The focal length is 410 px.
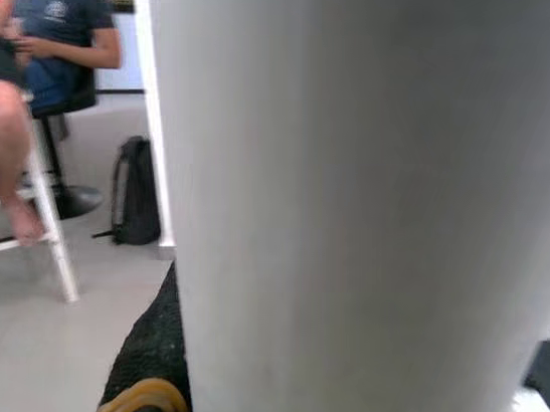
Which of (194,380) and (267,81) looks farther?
(194,380)

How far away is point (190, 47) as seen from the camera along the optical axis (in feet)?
0.134

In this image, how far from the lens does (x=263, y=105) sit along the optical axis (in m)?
0.040

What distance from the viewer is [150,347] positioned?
65 millimetres

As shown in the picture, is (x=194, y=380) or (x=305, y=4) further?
(x=194, y=380)

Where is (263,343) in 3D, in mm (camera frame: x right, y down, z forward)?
(-2, 18, 54)

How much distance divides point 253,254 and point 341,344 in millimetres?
16

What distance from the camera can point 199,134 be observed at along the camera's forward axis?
0.046 meters

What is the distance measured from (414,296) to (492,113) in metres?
0.021

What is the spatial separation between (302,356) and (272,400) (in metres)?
0.011

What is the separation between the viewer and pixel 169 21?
0.131ft

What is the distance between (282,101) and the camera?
1.55 inches

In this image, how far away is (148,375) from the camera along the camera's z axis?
6.4 centimetres

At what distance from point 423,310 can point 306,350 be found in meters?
0.016

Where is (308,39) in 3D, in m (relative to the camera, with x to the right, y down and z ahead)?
(0.003, -0.015, 0.036)

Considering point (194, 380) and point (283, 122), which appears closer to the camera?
point (283, 122)

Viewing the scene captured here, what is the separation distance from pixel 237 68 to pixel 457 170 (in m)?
0.024

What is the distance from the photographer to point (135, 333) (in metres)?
0.069

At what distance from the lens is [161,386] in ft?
0.207

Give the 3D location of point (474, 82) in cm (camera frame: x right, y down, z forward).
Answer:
(1.9, -1.2, 4.0)
